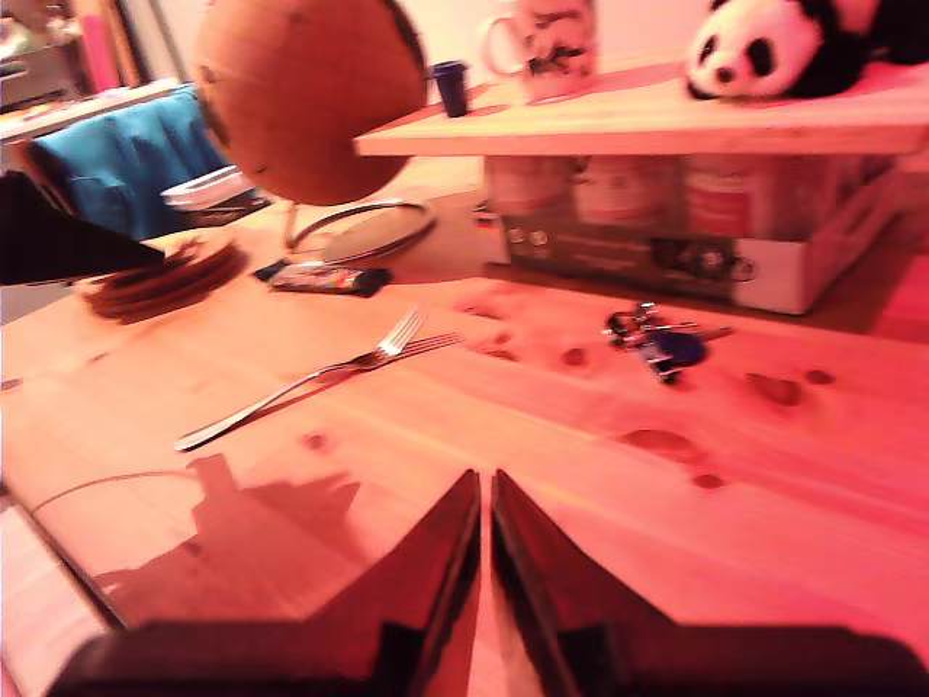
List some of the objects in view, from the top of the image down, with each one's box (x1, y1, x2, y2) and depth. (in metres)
panda plush toy: [687, 0, 929, 99], 0.415 m
brown globe: [195, 0, 427, 205], 0.641 m
white mug: [480, 0, 598, 102], 0.566 m
wooden shelf board: [357, 52, 929, 155], 0.503 m
dark blue cup: [431, 61, 469, 118], 0.596 m
blue cloth: [33, 84, 228, 241], 1.305 m
silver fork: [174, 306, 424, 452], 0.567 m

